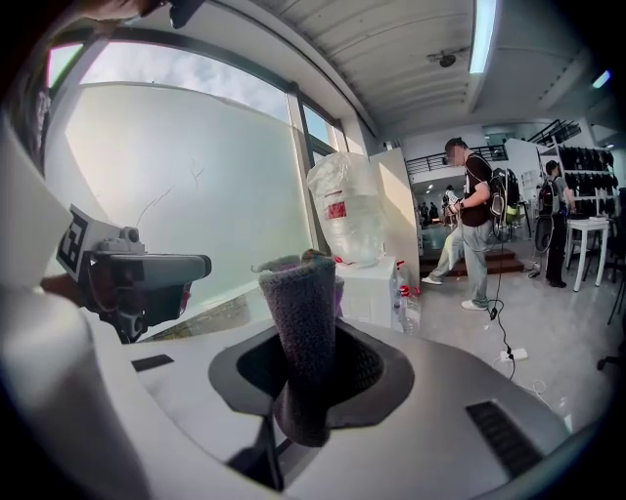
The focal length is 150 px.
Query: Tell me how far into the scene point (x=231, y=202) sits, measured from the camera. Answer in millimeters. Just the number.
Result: 740
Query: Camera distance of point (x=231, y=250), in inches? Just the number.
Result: 28.9
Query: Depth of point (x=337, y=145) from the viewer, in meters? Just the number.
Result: 1.829
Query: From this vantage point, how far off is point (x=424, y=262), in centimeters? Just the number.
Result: 240.0
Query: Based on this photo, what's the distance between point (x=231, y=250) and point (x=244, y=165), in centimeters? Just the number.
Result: 52.8
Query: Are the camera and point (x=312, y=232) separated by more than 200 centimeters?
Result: No.
